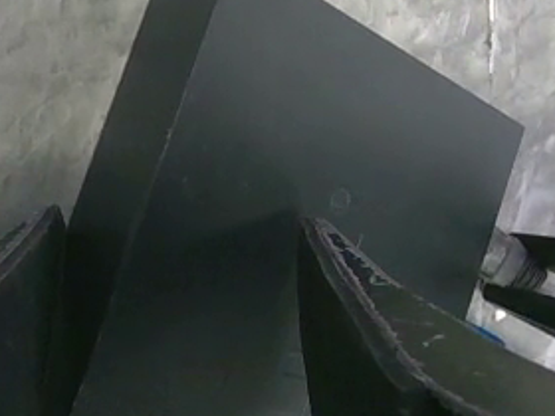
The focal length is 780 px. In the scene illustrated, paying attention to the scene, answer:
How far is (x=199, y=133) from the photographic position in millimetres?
140

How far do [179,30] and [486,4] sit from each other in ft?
0.378

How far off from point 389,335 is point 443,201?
10.1 cm

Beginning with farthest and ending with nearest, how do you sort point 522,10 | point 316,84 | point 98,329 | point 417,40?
point 522,10 → point 417,40 → point 316,84 → point 98,329

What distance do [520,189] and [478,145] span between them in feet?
0.204

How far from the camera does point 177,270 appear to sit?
14.3cm

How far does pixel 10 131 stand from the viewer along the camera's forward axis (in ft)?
0.466

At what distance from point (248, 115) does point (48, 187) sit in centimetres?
4.2

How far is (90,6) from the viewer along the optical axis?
0.148m

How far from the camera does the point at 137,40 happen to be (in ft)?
0.491

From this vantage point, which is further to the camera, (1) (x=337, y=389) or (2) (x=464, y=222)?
(2) (x=464, y=222)

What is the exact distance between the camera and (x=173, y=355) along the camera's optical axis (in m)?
0.146

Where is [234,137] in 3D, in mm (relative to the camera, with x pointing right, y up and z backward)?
(-8, 13, -146)

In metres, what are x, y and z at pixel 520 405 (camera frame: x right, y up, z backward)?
(0.020, -0.016, -0.067)

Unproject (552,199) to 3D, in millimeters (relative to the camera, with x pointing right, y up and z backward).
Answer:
(89, 3, -261)

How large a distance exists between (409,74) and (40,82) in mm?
80

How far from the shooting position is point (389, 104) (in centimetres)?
17.1

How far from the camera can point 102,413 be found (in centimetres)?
13.8

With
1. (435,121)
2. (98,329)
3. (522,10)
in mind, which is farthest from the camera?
(522,10)

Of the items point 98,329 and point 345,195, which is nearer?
point 98,329

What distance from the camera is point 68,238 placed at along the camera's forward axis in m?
0.147

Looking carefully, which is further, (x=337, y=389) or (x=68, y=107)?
(x=68, y=107)

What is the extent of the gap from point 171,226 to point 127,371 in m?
0.027
